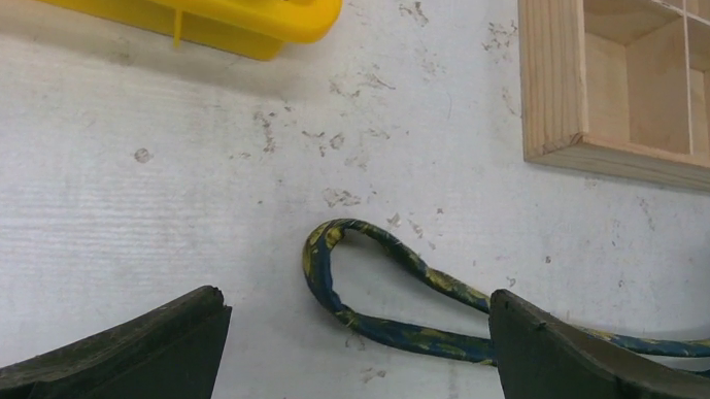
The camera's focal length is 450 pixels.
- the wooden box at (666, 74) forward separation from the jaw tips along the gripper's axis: 232mm
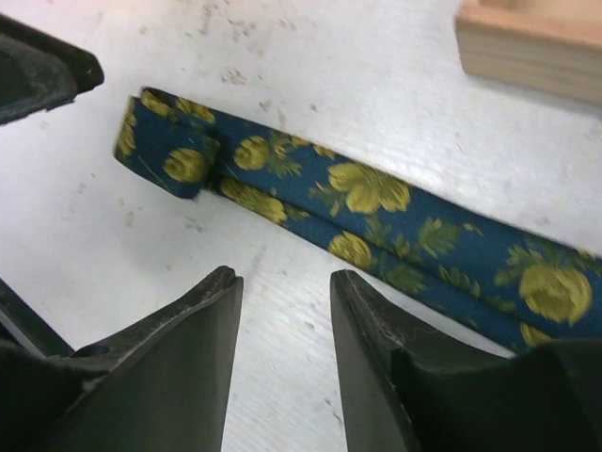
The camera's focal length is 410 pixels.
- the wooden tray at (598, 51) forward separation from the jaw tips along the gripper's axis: 52mm
